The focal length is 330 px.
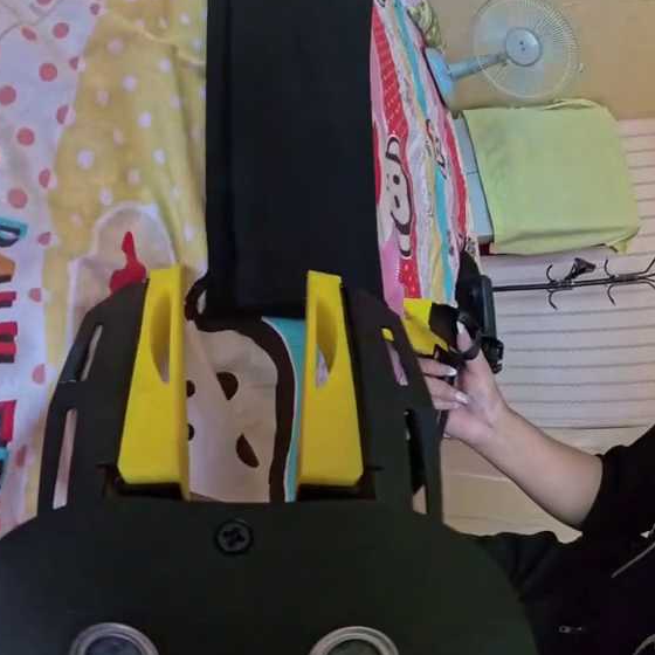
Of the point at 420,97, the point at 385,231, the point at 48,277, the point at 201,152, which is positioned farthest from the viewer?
the point at 420,97

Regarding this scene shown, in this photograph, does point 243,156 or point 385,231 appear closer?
point 243,156

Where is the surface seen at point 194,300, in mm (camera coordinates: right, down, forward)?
(-69, -13, 162)

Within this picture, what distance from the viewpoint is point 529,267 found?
2180mm

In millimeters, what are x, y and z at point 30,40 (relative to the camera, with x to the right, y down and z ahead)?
(-119, -120, 63)

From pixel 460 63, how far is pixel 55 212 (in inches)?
64.50

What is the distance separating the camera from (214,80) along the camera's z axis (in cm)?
16.1

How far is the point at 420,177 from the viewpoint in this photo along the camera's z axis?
634mm

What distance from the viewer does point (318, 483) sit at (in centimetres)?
6.8

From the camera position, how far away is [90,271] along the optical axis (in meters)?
0.111

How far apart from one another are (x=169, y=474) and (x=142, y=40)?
0.196 m

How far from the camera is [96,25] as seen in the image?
86 mm

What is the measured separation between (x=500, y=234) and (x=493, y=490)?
4.905 ft

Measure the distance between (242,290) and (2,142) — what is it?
14.7cm

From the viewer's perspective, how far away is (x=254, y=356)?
0.650ft

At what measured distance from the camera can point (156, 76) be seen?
0.122 metres

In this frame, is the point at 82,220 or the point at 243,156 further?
the point at 243,156

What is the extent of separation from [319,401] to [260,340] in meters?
0.129

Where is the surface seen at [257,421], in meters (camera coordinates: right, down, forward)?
(-0.041, 0.059, 0.200)

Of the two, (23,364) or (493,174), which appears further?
(493,174)

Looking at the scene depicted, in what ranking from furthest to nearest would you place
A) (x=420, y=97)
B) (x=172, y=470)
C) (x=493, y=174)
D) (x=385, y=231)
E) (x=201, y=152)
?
(x=493, y=174)
(x=420, y=97)
(x=385, y=231)
(x=201, y=152)
(x=172, y=470)

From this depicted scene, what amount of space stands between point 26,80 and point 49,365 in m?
0.120

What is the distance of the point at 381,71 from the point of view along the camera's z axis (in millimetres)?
491
